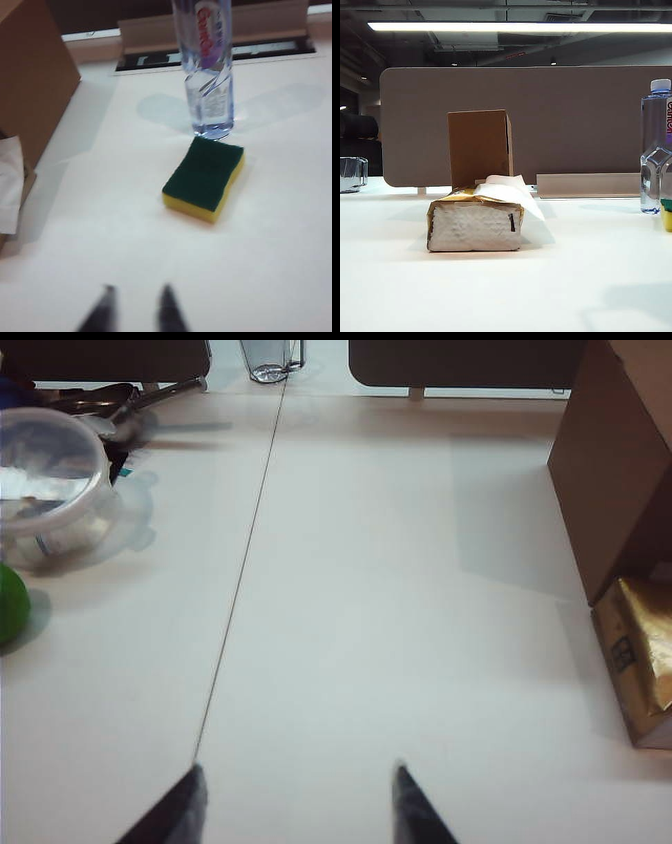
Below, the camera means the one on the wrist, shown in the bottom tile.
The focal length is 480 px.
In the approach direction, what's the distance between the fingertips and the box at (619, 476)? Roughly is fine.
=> around 36 centimetres
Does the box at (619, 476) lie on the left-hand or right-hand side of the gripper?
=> right
